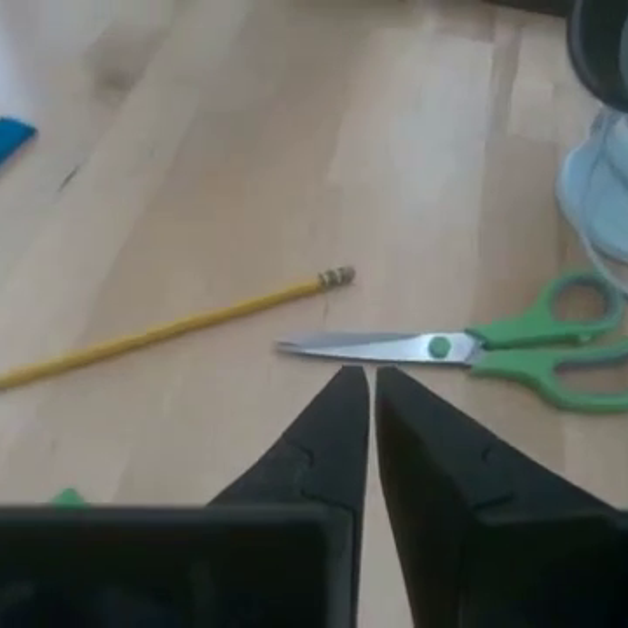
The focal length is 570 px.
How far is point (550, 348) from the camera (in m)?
0.284
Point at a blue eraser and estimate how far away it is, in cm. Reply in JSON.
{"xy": [2, 138], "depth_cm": 33.3}
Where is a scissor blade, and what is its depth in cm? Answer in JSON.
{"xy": [367, 348], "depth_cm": 27.6}
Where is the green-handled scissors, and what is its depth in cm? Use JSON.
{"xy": [494, 346], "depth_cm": 28.1}
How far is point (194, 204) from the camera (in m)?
0.321
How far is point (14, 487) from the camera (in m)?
0.229
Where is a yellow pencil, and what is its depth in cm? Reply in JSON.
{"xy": [335, 278], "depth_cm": 29.5}
